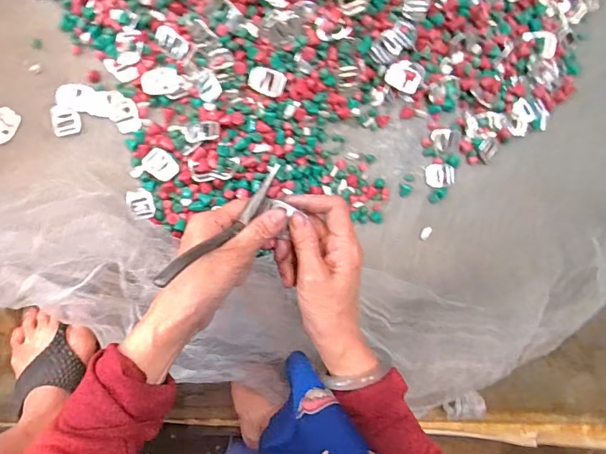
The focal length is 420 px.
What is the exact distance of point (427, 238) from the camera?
0.57m

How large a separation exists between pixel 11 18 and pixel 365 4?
410 millimetres

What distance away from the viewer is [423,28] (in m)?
0.52

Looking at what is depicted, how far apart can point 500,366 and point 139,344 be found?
1.246ft

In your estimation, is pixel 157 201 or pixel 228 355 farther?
pixel 157 201

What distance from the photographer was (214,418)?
0.54 m

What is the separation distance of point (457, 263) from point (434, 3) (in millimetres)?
319

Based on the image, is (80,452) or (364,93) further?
(364,93)

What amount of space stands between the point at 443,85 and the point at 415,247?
20.6 cm

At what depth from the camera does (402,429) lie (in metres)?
0.34

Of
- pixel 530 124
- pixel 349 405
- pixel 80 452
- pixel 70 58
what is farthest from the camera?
pixel 530 124

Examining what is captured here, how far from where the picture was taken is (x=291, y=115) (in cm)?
51.1

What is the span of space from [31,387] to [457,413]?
53.7 cm

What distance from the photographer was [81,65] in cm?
48.6

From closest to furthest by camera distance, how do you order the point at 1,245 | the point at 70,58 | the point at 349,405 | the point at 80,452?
the point at 80,452 < the point at 349,405 < the point at 1,245 < the point at 70,58

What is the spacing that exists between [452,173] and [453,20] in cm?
18.5

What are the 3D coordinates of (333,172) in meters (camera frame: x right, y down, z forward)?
(0.037, -0.069, 0.540)

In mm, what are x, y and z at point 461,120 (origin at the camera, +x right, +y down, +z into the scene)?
(204, -138, 563)

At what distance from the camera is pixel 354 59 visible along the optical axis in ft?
1.70

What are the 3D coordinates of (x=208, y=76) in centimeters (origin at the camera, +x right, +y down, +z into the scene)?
(-11.3, -17.9, 49.6)

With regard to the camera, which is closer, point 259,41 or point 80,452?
point 80,452

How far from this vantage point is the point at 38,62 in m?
0.48

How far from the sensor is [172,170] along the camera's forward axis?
1.620 feet
